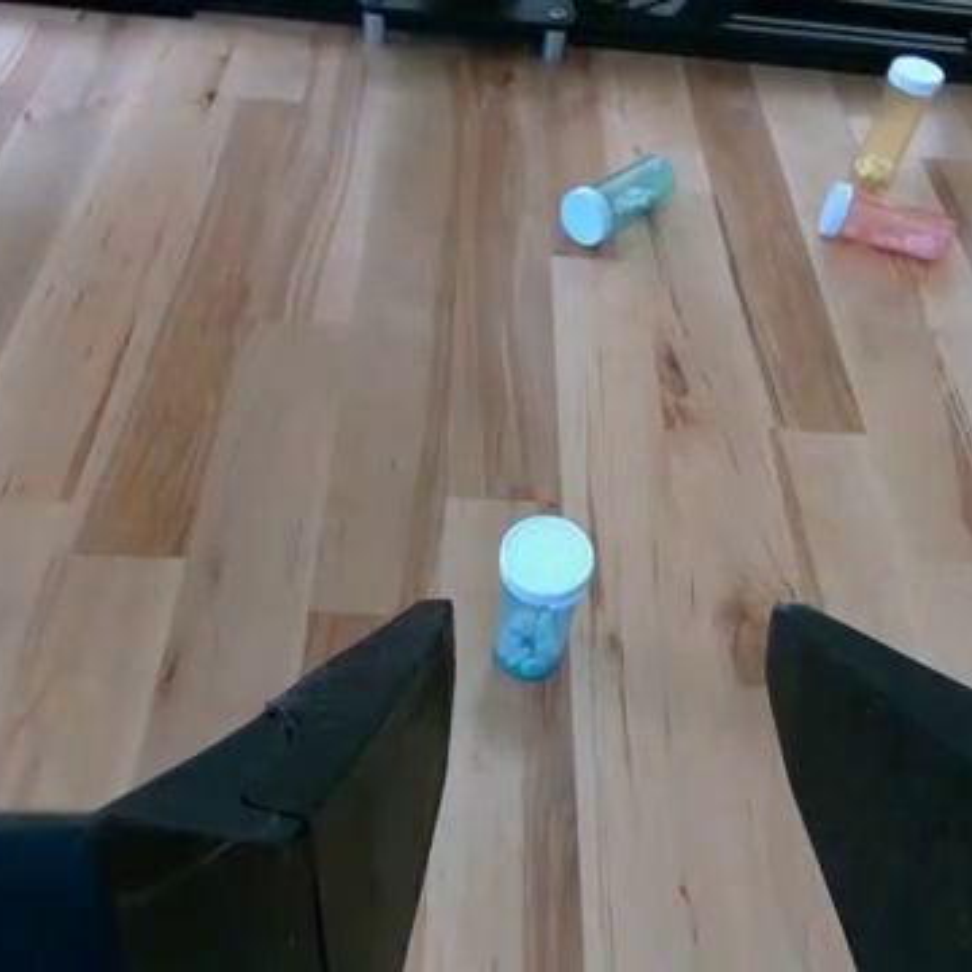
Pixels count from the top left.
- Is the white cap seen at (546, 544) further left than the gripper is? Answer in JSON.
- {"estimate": true}
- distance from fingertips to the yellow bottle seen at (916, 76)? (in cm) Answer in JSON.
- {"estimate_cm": 43.3}
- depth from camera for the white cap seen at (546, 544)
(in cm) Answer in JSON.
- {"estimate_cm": 24.4}
